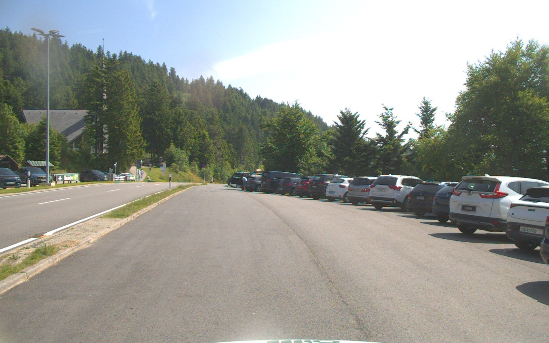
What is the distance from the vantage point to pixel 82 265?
7.24 m

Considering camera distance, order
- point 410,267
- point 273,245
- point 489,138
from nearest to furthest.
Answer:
point 410,267 < point 273,245 < point 489,138

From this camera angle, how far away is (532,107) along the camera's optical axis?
22.3 metres

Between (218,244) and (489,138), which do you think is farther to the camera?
(489,138)

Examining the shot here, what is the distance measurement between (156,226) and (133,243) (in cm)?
293

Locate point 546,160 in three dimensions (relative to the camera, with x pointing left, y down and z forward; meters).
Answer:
(-13.44, -0.41, 23.21)

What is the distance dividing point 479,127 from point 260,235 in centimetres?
1929

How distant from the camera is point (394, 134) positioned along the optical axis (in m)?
42.5

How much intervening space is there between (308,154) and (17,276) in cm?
4343

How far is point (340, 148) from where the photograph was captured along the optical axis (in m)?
44.9

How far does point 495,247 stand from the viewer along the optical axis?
33.7ft

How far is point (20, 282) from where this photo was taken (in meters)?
5.92

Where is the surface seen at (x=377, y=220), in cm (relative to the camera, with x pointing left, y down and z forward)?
(-333, 168, 1562)

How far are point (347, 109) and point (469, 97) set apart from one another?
2659 cm

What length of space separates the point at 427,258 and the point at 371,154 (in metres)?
37.1

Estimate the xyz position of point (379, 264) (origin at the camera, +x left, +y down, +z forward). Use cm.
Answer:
(-169, 154, 778)

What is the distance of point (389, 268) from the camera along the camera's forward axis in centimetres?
746

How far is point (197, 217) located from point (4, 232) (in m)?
5.77

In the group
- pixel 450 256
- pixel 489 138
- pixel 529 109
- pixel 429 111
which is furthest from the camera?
pixel 429 111

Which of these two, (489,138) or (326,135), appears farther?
(326,135)

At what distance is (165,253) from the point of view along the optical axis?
841 cm

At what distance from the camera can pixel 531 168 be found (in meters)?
22.9

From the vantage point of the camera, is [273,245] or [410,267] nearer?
[410,267]
